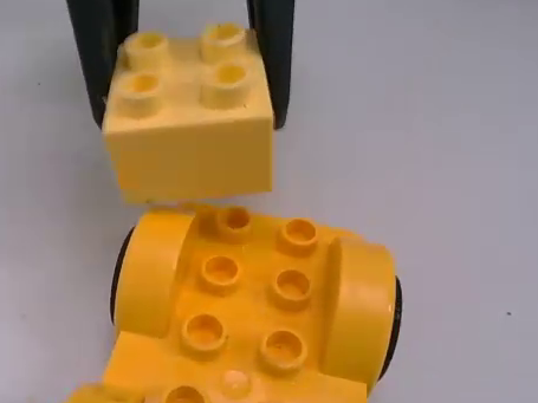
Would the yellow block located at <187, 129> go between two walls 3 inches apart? Yes.
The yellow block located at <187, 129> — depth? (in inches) 3.4
